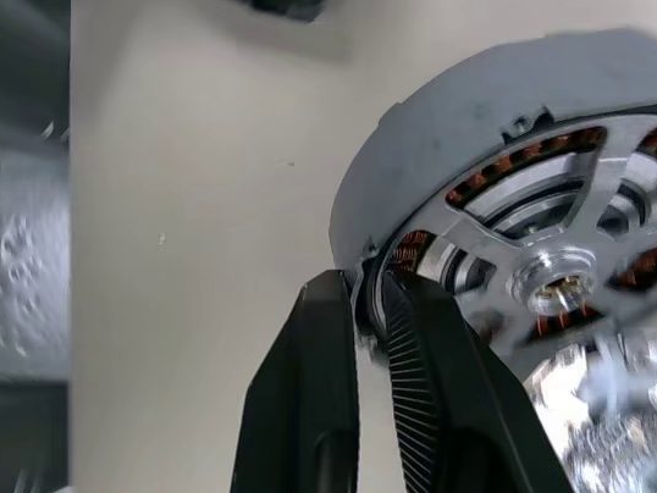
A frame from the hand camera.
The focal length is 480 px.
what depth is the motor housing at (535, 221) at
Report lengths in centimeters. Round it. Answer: The camera is 9 centimeters from the motor housing at (535, 221).
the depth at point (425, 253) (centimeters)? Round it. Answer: 10 centimeters.
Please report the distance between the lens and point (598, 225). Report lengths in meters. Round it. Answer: Around 0.10 meters.
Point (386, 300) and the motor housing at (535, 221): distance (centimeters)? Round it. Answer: Estimated: 3 centimeters.
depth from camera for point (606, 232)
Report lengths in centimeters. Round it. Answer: The camera is 10 centimeters from point (606, 232).
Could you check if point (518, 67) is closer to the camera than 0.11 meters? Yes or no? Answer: yes
